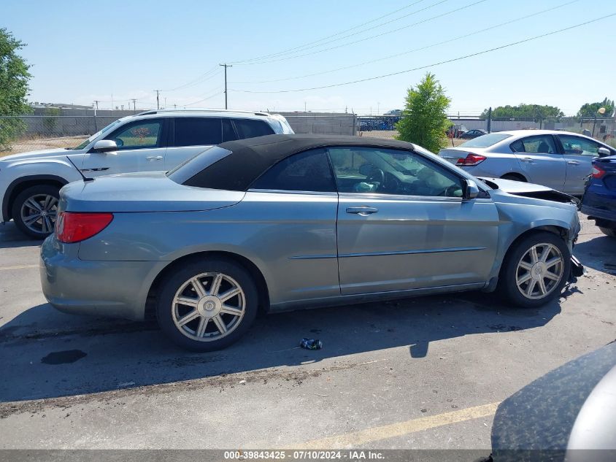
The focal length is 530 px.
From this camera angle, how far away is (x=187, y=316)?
4011 millimetres

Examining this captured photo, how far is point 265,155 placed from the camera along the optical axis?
4.40 metres

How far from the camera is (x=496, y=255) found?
4845 millimetres

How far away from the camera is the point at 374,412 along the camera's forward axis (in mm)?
3311

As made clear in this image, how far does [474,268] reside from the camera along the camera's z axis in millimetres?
4790

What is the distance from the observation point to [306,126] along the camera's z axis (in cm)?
3111

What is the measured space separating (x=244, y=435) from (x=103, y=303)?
5.09 feet

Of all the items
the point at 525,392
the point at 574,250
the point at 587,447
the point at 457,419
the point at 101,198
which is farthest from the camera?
the point at 574,250

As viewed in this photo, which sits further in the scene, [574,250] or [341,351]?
[574,250]

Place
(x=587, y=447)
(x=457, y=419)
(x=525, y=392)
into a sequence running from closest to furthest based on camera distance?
(x=587, y=447) < (x=525, y=392) < (x=457, y=419)

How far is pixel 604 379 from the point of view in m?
1.94

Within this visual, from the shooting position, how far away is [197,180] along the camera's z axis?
4.34m

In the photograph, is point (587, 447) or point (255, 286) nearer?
point (587, 447)

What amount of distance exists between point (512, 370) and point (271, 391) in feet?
5.88

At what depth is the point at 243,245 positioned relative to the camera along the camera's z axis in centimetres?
401

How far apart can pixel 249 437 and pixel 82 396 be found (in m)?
1.24

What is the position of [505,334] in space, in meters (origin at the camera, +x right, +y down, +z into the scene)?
(1.70, 0.89, 4.54)

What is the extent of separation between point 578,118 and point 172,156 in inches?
750

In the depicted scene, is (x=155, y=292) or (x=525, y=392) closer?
(x=525, y=392)

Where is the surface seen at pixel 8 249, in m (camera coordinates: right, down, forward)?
(-4.23, 0.27, 7.41)

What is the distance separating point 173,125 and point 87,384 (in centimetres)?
548

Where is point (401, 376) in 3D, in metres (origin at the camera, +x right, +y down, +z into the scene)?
(0.67, 1.04, 3.78)

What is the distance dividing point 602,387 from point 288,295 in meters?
2.66
